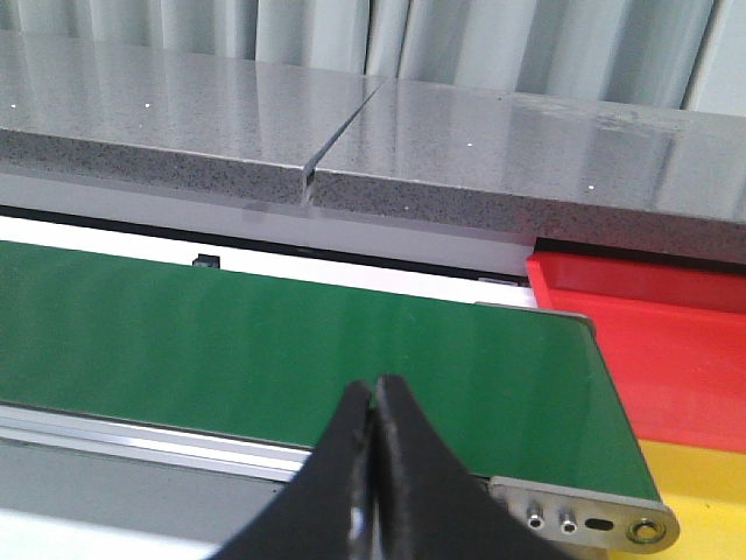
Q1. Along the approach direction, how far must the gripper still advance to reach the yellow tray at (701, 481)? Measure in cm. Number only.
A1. 17.4

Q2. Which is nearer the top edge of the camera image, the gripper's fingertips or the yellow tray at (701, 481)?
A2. the gripper's fingertips

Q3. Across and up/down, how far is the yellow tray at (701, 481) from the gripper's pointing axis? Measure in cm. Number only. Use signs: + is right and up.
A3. (18.8, -16.3)

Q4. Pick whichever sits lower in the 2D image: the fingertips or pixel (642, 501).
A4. pixel (642, 501)

